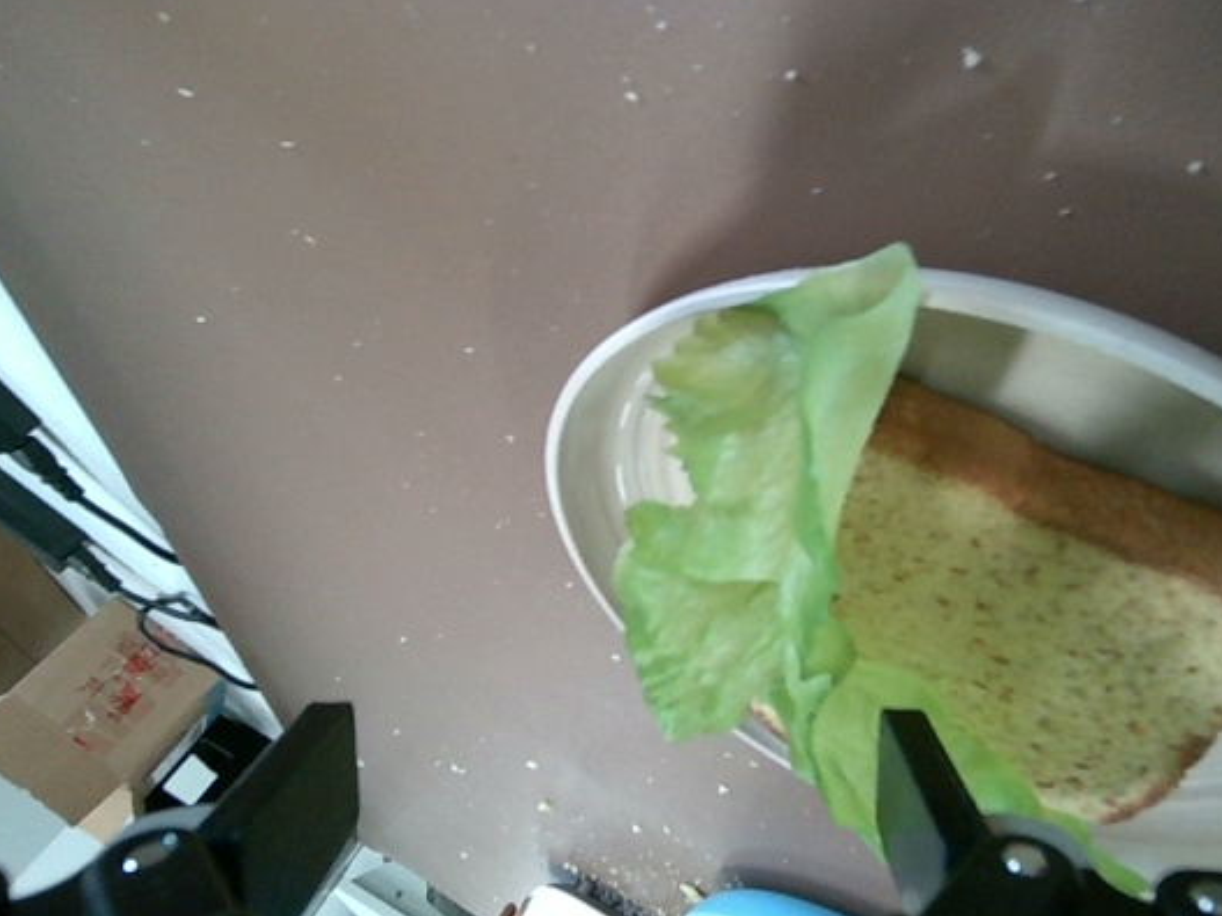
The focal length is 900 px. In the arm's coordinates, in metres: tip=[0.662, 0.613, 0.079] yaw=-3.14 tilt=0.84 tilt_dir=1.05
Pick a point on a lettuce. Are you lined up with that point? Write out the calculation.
Lettuce: at (761, 518)
Spot straight below the gripper: (676, 645)
Offset right in the image ~ 0.010 m
Offset up in the image ~ 0.031 m
Image right, in the arm's axes = (cos(yaw), sin(yaw)) = (cos(-3.14), sin(-3.14)) = (-1.000, -0.002)
Image up, in the arm's axes = (-sin(yaw), cos(yaw)) = (0.002, -1.000)
Move = offset right * image right + offset up * image up = 0.010 * (-1.000, -0.002) + 0.031 * (0.002, -1.000) = (-0.010, -0.031) m
New position = tip + move = (0.662, 0.613) + (-0.010, -0.031) = (0.652, 0.582) m
Length of the move = sqrt((-0.010)**2 + (-0.031)**2) = 0.033 m
Lined up (within 0.02 m)? 0.033 >= 0.02, so no
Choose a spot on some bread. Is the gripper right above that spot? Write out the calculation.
Bread: at (1074, 608)
Spot straight below the gripper: (676, 645)
Offset right in the image ~ 0.066 m
Offset up in the image ~ 0.008 m
Image right, in the arm's axes = (cos(yaw), sin(yaw)) = (cos(-3.14), sin(-3.14)) = (-1.000, -0.002)
Image up, in the arm's axes = (-sin(yaw), cos(yaw)) = (0.002, -1.000)
Move = offset right * image right + offset up * image up = 0.066 * (-1.000, -0.002) + 0.008 * (0.002, -1.000) = (-0.066, -0.008) m
New position = tip + move = (0.662, 0.613) + (-0.066, -0.008) = (0.596, 0.605) m
Length of the move = sqrt((-0.066)**2 + (-0.008)**2) = 0.066 m
Lined up (within 0.02 m)? 0.066 >= 0.02, so no
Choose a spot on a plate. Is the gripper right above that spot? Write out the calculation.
Plate: at (597, 411)
Spot straight below the gripper: (676, 645)
Offset right in the image ~ -0.042 m
Offset up in the image ~ 0.008 m
Image right, in the arm's axes = (cos(yaw), sin(yaw)) = (cos(-3.14), sin(-3.14)) = (-1.000, -0.002)
Image up, in the arm's axes = (-sin(yaw), cos(yaw)) = (0.002, -1.000)
Move = offset right * image right + offset up * image up = -0.042 * (-1.000, -0.002) + 0.008 * (0.002, -1.000) = (0.042, -0.008) m
New position = tip + move = (0.662, 0.613) + (0.042, -0.008) = (0.704, 0.605) m
Length of the move = sqrt(0.042**2 + (-0.008)**2) = 0.043 m
Lined up (within 0.02 m)? 0.043 >= 0.02, so no
